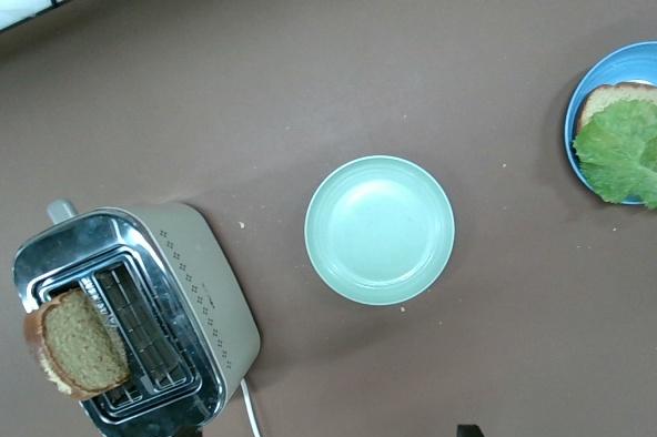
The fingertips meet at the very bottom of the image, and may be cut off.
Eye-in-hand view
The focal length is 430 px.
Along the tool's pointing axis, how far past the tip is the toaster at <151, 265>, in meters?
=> Approx. 0.262 meters.
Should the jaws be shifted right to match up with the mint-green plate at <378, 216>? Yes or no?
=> yes
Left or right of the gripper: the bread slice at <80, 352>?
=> My answer: left.
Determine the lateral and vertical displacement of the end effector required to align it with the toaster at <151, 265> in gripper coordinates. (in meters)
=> It's 0.195 meters left and 0.044 meters up in the gripper's frame.
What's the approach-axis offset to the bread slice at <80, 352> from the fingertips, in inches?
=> About 9.8 inches, forward only.
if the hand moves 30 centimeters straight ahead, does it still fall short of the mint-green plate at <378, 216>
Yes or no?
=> yes
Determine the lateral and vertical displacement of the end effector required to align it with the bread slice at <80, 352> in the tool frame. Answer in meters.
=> It's 0.262 meters left and 0.039 meters down.
